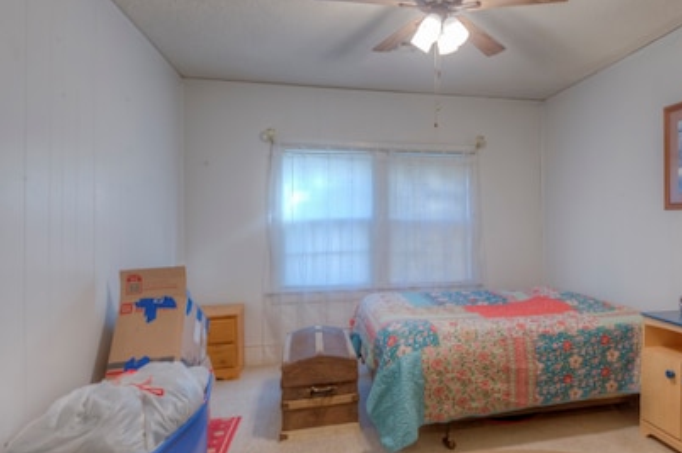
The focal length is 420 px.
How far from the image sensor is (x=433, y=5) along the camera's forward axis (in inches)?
82.1

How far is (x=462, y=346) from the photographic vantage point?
2.34 metres

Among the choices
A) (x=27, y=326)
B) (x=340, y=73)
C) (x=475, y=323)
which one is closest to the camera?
(x=27, y=326)

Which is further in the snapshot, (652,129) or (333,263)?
(333,263)

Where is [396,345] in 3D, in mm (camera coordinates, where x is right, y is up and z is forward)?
(338, -674, 2382)

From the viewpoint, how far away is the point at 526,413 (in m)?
2.64

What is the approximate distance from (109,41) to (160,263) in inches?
62.3

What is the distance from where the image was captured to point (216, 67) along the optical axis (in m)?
3.81

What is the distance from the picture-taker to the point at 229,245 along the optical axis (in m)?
4.19

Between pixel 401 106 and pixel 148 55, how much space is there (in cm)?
215

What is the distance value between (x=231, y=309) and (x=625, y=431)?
312 centimetres

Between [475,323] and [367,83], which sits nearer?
[475,323]

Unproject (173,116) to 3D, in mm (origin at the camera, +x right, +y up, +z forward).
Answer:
(-1378, 963, 3974)

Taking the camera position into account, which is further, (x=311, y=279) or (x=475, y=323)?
(x=311, y=279)

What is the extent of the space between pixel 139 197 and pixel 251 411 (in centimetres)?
166

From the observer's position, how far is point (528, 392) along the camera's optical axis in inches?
92.2

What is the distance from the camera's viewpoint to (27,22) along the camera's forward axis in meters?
2.04

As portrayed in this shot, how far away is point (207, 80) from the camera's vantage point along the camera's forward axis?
4.17 meters

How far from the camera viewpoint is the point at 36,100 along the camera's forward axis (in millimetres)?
2087

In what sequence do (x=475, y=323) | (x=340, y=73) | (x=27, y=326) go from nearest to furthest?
(x=27, y=326), (x=475, y=323), (x=340, y=73)

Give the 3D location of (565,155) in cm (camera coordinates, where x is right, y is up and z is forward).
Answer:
(228, 72, 385)

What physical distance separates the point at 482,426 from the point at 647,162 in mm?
2263

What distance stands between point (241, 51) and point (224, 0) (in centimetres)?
77
